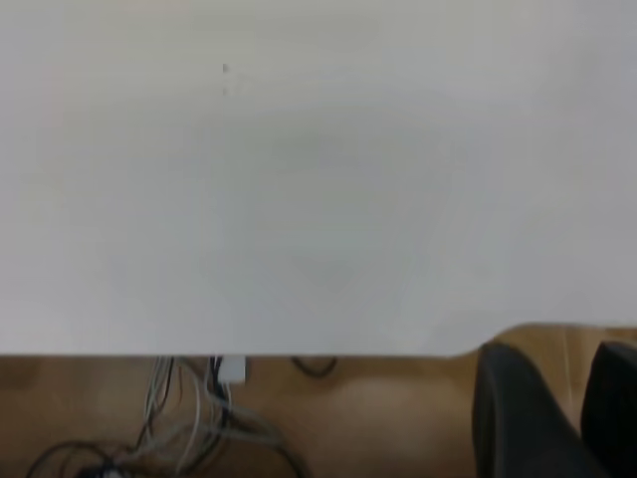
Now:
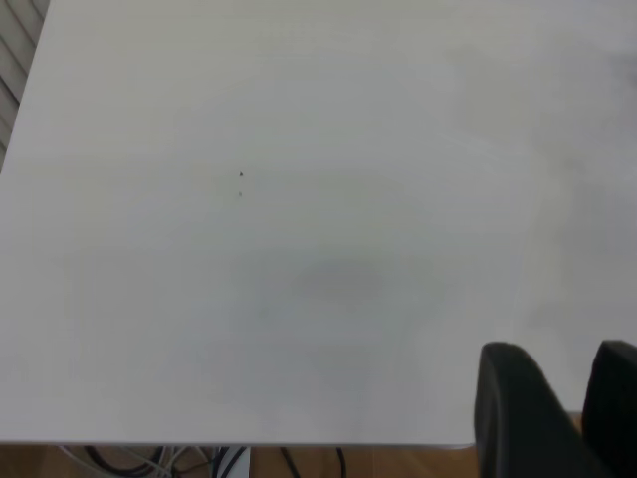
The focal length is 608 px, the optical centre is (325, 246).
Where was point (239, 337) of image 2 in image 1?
[228, 248]
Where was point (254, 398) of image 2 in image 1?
[246, 310]
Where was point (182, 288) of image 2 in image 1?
[167, 196]
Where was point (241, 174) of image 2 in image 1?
[225, 68]
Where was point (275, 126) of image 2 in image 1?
[261, 12]
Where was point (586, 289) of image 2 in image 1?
[590, 196]
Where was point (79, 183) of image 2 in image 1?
[48, 79]
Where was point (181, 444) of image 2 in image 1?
[174, 355]
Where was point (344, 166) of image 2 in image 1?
[338, 60]
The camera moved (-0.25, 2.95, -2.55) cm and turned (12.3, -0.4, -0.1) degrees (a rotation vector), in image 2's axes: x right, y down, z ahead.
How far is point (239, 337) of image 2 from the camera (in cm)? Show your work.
Match in image 1: (228, 248)
Lens distortion: small
Without the rotation = (228, 248) rotated by (-12.3, 0.4, 0.1) degrees = (230, 380)
Parallax in y = 380 − 337 = 43 px
Pixels from centre = 380 − 246 = 134 px
Depth = (focal length × move down − pixels from centre × move ahead) ÷ parallax = (608 × 2.95 − 134 × (-2.55)) ÷ 43 = (1793.6 − (-341.7)) ÷ 43 = 2135.3 ÷ 43 = 49.7 cm
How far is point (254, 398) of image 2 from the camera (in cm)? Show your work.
Match in image 1: (246, 310)
Lens distortion: small
Without the rotation = (246, 310) rotated by (-12.3, 0.4, 0.1) degrees = (246, 447)
Parallax in y = 447 − 398 = 49 px
Pixels from centre = 447 − 246 = 201 px
Depth = (focal length × move down − pixels from centre × move ahead) ÷ parallax = (608 × 2.95 − 201 × (-2.55)) ÷ 49 = (1793.6 − (-512.55)) ÷ 49 = 2306.15 ÷ 49 = 47.1 cm
